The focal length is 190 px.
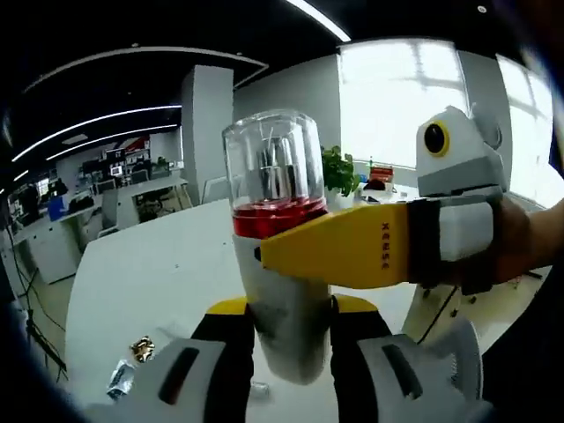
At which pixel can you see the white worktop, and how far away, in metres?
(150, 282), 0.421 metres

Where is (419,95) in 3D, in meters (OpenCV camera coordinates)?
(1.628, -1.405, 1.499)

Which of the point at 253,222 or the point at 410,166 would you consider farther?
the point at 410,166

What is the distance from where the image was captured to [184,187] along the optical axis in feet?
7.94

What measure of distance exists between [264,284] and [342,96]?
2794 mm

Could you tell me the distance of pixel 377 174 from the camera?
58.37 inches

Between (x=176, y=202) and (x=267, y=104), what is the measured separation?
2.59 m

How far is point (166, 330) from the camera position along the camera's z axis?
11.08 inches

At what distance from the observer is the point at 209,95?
2346 mm

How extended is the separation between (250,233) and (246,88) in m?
4.22

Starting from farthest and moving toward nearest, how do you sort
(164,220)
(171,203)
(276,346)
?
(171,203), (164,220), (276,346)

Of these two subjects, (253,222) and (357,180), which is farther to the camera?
(357,180)

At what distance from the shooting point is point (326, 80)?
2226 mm

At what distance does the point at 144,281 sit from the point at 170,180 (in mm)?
2607

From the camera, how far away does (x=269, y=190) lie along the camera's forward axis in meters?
0.07

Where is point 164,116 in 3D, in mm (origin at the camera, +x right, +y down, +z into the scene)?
(-3810, -2937, 4347)

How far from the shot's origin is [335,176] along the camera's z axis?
0.95 meters

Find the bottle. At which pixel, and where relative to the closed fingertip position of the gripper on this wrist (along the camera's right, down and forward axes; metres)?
(289, 322), offset (0.004, 0.004, -0.045)

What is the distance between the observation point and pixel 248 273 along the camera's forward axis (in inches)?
3.17
